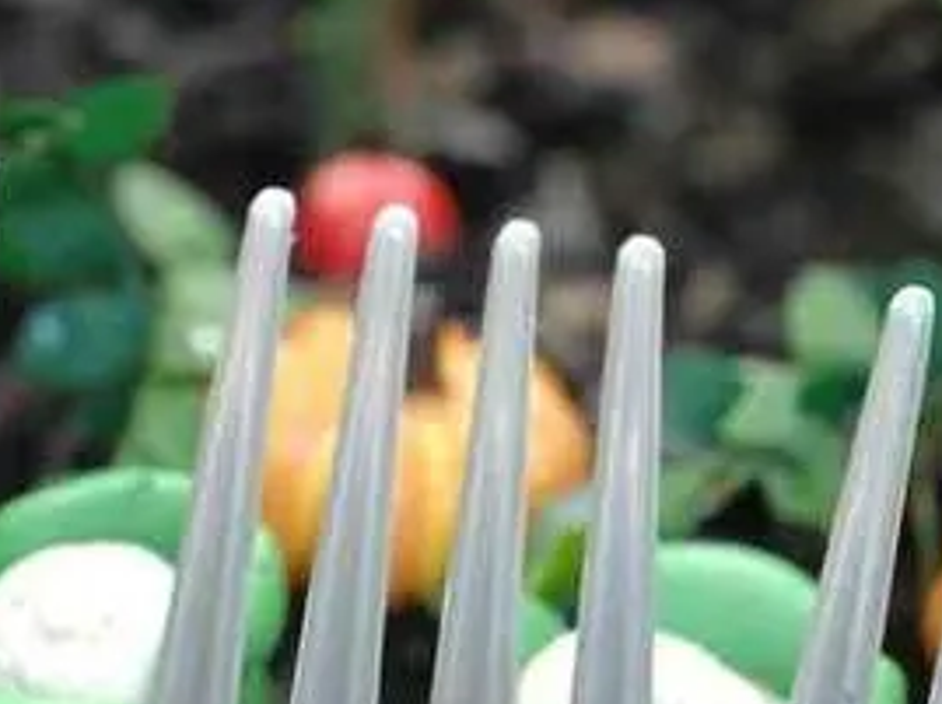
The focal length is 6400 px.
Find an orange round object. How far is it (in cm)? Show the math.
Position in the image: (414, 453)
Endpoints: (267, 439), (590, 460)
Apparent size = sqrt((590 - 267)^2 + (460 - 439)^2) = 324 px
True size ≈ 1.7 cm
Distance = focal length * true size / apparent size = 6400 * 1.7 / 324 = 33.6 cm
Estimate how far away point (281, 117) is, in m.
0.389
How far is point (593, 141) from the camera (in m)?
0.393
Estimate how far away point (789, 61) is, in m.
0.400
